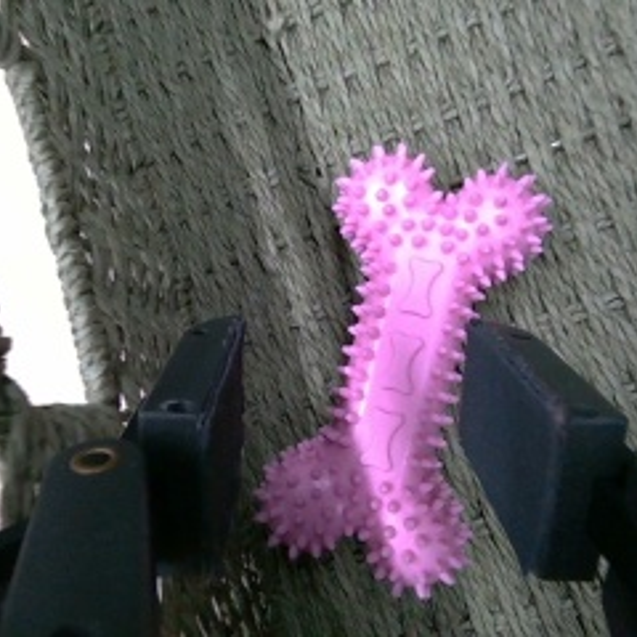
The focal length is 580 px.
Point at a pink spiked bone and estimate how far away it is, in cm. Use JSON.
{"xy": [354, 484], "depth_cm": 14.2}
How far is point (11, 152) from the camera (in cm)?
21.7
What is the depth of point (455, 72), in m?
0.18
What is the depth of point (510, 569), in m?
0.17
